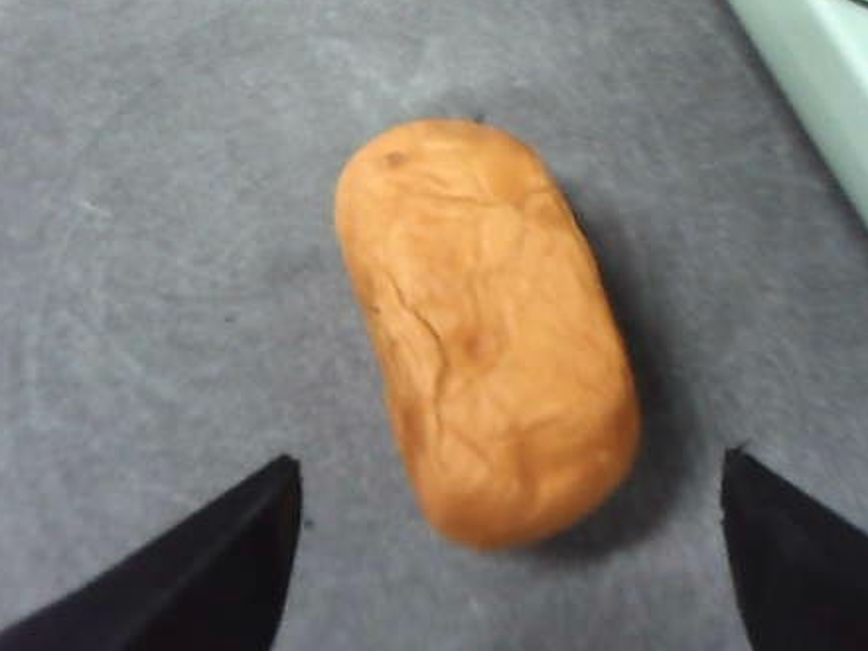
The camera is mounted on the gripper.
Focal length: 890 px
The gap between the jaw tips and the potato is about 4 centimetres.
